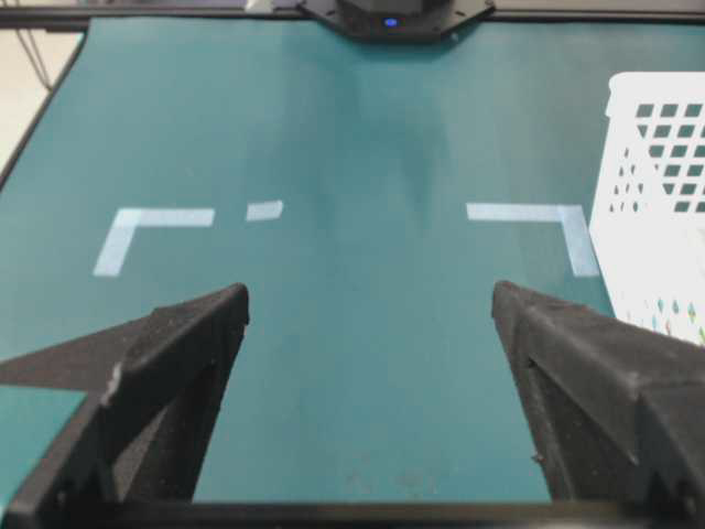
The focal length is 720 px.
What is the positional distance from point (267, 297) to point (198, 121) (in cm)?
21.6

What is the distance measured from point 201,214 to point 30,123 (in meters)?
0.200

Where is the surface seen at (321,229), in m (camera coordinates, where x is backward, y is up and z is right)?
(-0.529, 0.033, -0.020)

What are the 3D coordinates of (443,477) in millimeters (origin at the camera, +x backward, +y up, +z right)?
(-393, -112, 53)

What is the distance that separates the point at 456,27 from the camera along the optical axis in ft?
2.305

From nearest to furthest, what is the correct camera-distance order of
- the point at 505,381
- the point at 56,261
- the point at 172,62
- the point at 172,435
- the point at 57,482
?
the point at 57,482, the point at 172,435, the point at 505,381, the point at 56,261, the point at 172,62

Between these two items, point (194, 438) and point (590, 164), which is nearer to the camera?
point (194, 438)

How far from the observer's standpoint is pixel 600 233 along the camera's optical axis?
49.2 cm

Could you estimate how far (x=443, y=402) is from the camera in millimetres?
426

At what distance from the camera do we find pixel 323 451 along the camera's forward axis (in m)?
0.405

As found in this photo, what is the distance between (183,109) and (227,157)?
0.272ft

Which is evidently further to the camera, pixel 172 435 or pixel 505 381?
pixel 505 381

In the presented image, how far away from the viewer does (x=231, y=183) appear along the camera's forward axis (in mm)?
567

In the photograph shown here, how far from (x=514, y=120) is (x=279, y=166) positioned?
209 millimetres

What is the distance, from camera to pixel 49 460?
3.11 inches

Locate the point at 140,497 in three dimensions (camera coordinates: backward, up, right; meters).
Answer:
(-0.116, -0.036, -0.034)

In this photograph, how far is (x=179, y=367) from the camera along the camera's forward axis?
11.5 centimetres

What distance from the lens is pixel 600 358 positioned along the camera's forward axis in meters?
0.101

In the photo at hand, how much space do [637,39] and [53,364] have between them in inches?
29.11

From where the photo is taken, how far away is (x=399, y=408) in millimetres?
423

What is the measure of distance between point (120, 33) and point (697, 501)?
75.6cm

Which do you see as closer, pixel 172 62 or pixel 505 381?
pixel 505 381

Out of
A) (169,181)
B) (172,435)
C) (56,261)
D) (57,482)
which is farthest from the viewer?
(169,181)
